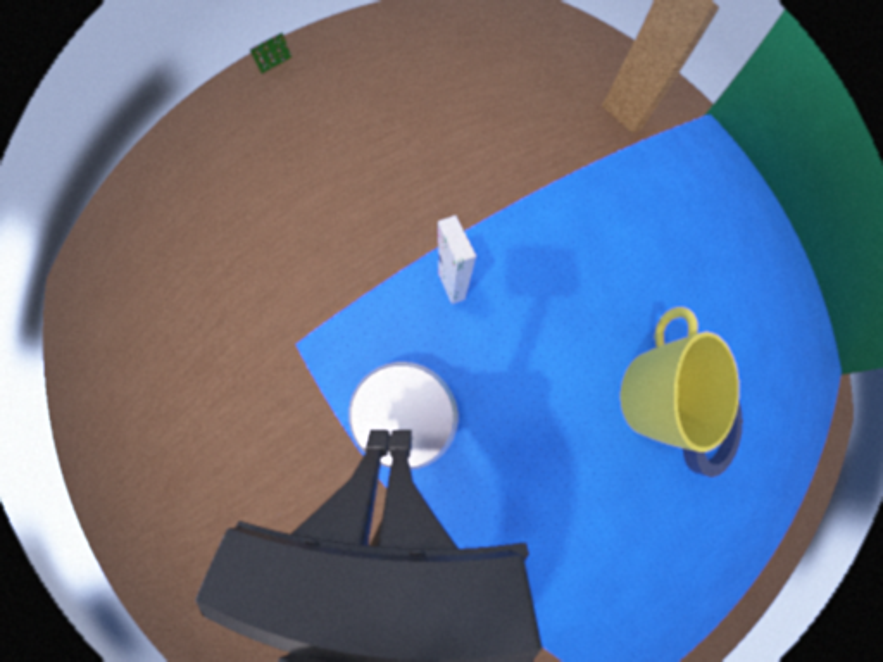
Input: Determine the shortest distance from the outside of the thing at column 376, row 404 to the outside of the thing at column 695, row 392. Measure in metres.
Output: 0.16
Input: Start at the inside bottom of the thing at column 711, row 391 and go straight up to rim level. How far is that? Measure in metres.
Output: 0.08
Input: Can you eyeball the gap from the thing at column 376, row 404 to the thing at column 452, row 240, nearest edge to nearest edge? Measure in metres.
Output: 0.06
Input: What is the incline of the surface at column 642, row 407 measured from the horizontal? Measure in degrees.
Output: 86
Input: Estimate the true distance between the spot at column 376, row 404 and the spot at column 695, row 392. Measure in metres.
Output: 0.31
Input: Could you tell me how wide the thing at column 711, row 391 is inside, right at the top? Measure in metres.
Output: 0.09
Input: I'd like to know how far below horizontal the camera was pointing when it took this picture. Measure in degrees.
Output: 79
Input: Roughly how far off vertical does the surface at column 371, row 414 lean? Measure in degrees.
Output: 90
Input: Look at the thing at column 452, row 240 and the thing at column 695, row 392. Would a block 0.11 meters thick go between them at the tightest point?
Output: Yes.
